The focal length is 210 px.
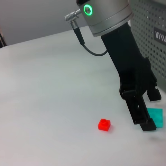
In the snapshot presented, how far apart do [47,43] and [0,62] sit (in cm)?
15.4

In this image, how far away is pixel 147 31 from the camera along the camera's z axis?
1.219 ft

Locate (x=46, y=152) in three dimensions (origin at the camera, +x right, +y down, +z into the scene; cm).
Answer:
(-5.5, 10.4, 31.4)

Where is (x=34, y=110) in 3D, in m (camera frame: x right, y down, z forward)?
(-0.094, 0.052, 0.402)

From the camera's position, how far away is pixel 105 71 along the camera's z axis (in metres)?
0.469

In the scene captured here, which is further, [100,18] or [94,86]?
[94,86]

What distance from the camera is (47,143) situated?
12.93 inches

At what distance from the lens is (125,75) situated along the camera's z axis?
28.0 centimetres

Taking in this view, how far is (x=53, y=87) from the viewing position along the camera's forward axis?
1.491 ft

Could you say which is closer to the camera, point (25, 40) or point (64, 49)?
point (64, 49)

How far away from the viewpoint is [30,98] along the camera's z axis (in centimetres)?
43.8

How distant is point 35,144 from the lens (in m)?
0.331

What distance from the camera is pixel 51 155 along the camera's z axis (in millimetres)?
308

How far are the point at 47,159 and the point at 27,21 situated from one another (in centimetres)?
63.7

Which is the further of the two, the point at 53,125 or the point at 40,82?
the point at 40,82

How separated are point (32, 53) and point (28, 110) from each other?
0.264 metres

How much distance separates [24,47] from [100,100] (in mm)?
390
